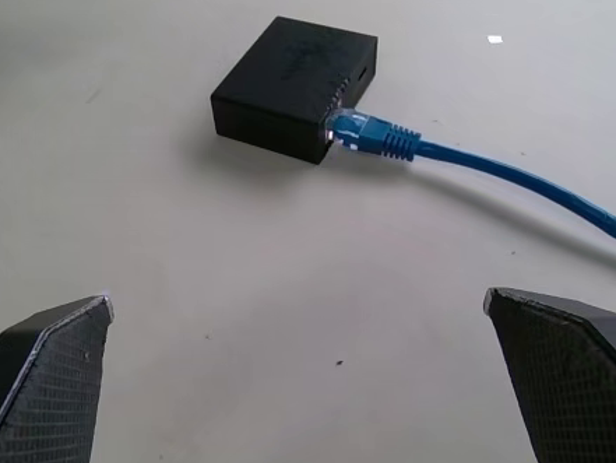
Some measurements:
The width of the small black box is 50 mm.
